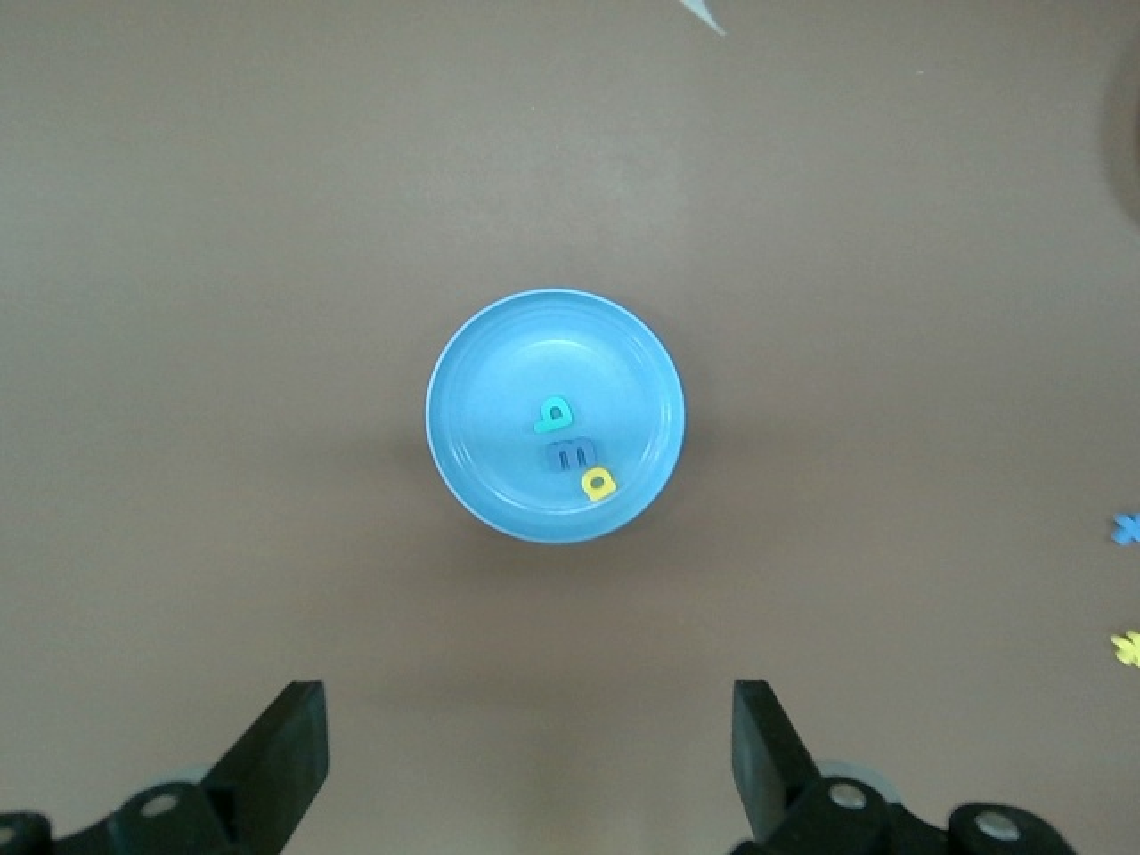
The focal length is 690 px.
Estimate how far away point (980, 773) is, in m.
0.616
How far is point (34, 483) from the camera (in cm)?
55.6
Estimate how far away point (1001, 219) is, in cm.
52.4
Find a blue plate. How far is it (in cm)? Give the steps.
Pixel: (556, 399)
Edge pixels: (426, 415), (683, 415)
Span in the image = 683 - 426 = 257 px
Real span ≈ 19.5 cm
Depth = focal length · real span / span in the image = 690 · 19.5 / 257 = 52.4 cm
